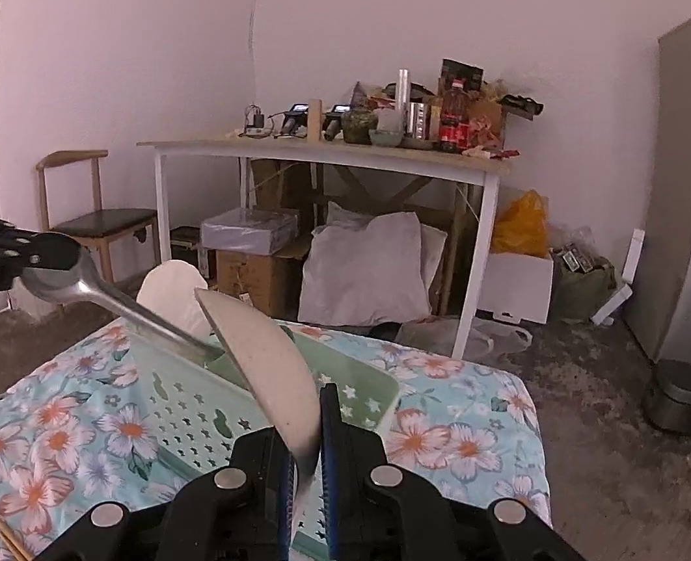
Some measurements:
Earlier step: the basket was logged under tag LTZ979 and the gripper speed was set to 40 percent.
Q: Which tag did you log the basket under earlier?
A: Tag LTZ979
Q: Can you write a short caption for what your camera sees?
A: A gripper holds a pale utensil over a green basket on a flowery tablecloth.
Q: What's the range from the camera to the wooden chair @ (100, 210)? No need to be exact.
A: 1.5 m
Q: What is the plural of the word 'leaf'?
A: The plural of 'leaf' is 'leaves'.
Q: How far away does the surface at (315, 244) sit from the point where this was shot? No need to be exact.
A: 1.5 m
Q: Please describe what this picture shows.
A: In a cluttered room, black gripper jaws hold a pale, curved utensil by a light green perforated basket on a floral cloth, with a white-legged desk full of items and a wooden chair behind.
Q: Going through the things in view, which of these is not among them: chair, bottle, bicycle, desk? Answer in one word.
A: Bicycle
